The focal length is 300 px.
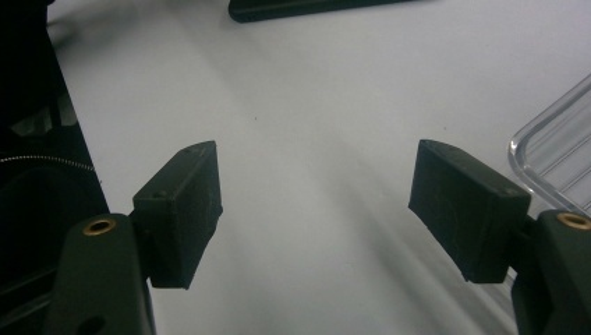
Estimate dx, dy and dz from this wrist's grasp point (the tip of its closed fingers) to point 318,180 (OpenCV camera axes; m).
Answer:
(0.004, 0.001, 0.056)

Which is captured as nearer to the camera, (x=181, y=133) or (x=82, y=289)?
(x=82, y=289)

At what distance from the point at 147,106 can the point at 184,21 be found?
89 millimetres

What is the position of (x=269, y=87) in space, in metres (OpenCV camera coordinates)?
(-0.017, -0.054, 0.207)

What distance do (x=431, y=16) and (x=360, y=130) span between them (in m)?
0.10

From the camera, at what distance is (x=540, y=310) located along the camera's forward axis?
2.42 inches

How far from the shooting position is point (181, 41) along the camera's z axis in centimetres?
25.4

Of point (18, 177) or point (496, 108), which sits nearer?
point (496, 108)

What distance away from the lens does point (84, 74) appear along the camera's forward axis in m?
0.27

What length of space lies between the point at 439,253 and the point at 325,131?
3.47 inches

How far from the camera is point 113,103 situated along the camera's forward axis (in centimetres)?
24.3

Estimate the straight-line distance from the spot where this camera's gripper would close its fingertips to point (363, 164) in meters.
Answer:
0.06

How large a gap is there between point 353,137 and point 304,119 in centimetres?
3.3

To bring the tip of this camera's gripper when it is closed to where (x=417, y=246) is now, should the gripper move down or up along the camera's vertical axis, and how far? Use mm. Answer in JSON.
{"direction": "down", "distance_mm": 30}

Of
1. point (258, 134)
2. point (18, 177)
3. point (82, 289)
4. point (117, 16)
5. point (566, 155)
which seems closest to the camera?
point (82, 289)

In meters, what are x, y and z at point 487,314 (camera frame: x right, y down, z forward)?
(0.079, 0.060, 0.123)

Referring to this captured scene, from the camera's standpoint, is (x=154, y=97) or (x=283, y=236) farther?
(x=154, y=97)

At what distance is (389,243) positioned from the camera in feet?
0.47

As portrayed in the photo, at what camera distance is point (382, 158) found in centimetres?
16.4

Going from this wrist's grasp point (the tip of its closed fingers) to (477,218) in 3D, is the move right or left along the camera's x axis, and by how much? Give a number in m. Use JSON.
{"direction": "right", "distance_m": 0.036}

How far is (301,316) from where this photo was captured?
14.2 cm

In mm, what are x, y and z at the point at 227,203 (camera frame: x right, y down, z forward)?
(-39, 21, 178)

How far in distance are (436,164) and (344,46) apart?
0.14 meters

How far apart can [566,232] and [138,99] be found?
25.9 centimetres

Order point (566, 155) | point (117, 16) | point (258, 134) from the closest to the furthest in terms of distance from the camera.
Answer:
point (566, 155) → point (258, 134) → point (117, 16)

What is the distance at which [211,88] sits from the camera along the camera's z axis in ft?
0.73

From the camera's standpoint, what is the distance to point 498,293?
12.5 cm
